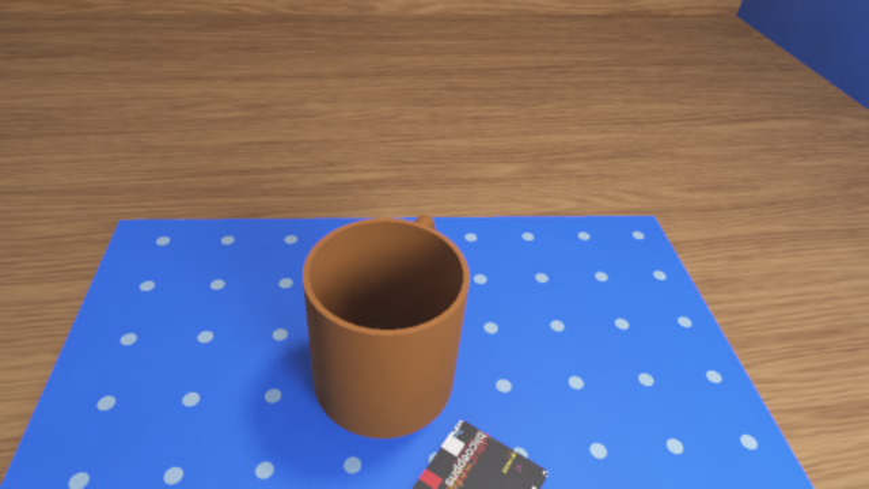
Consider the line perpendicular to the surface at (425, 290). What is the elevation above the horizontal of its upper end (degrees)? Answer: 0°
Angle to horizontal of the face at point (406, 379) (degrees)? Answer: 90°
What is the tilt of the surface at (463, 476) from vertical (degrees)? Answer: 90°
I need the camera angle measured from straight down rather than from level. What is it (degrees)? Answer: 48°
